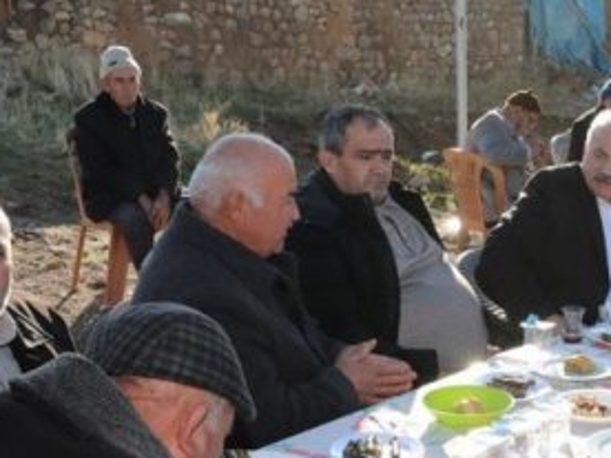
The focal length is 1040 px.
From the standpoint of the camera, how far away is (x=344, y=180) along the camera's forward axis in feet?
13.9

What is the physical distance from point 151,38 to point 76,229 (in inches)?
266

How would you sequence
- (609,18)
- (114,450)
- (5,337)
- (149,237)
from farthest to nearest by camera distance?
(609,18) > (149,237) > (5,337) > (114,450)

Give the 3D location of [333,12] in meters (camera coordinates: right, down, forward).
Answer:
(0.52, -3.72, 18.32)

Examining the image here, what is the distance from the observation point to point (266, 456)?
260cm

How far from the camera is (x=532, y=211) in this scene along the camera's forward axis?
461cm

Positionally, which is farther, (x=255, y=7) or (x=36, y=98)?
(x=255, y=7)

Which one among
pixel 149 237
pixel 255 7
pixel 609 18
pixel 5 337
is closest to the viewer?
pixel 5 337

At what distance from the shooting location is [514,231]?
4635mm

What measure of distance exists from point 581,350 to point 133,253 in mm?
4546

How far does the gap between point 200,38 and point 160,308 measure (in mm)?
15531

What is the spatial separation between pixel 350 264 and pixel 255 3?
13.8 m

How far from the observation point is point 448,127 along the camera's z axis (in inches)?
660

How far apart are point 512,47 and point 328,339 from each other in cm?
1742

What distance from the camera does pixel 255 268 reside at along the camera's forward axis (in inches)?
134

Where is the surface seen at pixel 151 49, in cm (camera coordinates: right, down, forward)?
(-220, -267, 1654)

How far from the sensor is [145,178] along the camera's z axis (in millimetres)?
7686

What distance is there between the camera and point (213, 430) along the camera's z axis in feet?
5.71

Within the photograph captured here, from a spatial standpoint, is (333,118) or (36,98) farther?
(36,98)

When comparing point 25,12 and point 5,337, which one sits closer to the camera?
point 5,337

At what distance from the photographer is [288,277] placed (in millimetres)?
3616

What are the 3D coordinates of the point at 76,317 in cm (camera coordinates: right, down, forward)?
(-156, 63, 780)

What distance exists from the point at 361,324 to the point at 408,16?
15.5 m
